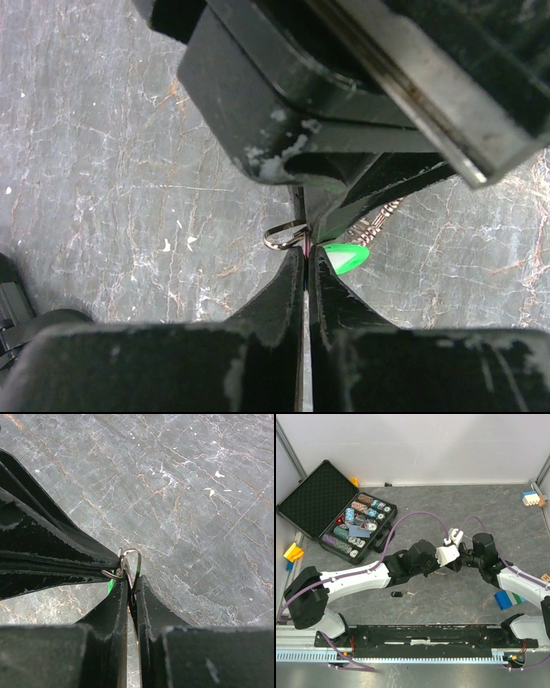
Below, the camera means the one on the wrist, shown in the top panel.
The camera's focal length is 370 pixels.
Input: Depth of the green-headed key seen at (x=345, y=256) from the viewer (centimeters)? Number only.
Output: 17.2
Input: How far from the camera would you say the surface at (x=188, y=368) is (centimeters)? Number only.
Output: 3.2
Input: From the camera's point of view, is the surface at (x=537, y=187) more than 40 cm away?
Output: no
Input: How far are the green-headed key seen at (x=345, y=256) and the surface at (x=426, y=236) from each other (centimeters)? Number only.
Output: 9.6
